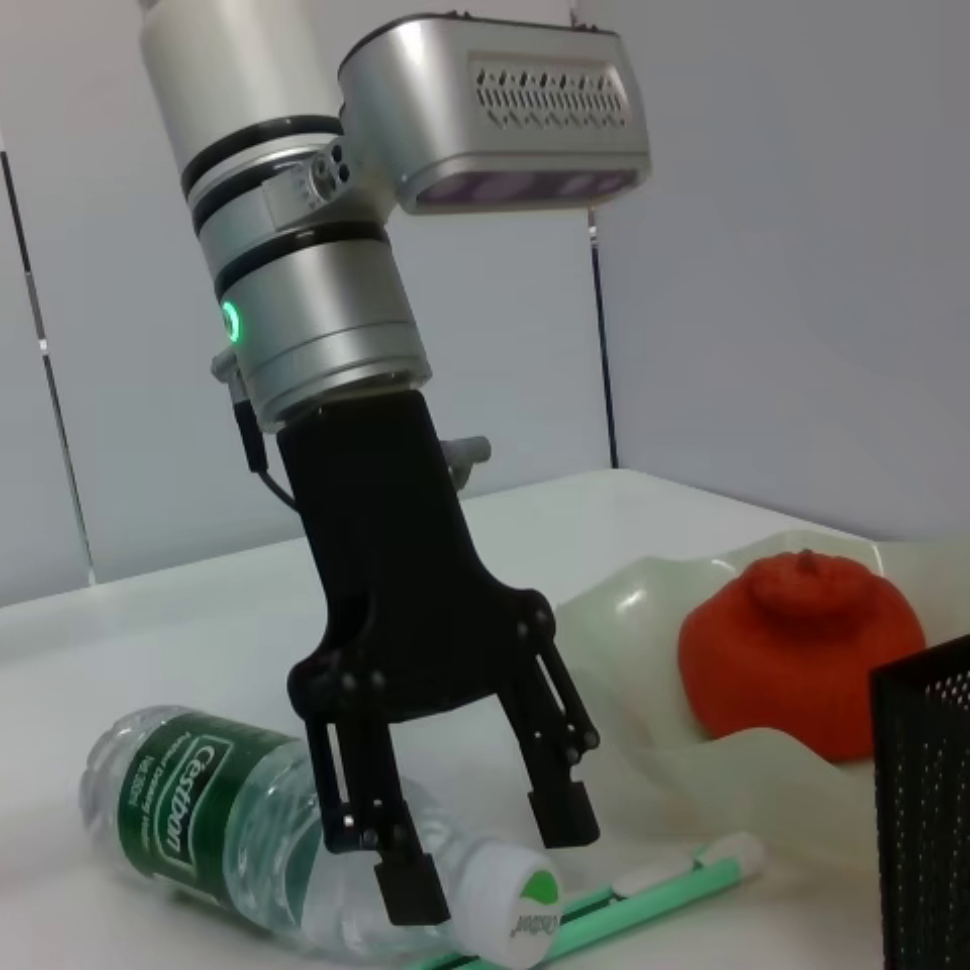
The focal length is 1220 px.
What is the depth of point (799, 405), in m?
0.736
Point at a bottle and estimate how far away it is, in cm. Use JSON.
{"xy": [199, 803], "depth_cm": 39.8}
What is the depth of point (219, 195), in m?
0.340
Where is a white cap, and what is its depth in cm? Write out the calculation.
Pixel: (506, 904)
Edge pixels: (455, 888), (559, 922)
Apparent size = sqrt((559 - 455)^2 + (922 - 888)^2) = 109 px
Real size: about 3.1 cm
Depth = focal length * real size / apparent size = 1220 * 3.1 / 109 = 34.7 cm
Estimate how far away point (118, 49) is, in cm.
79.2
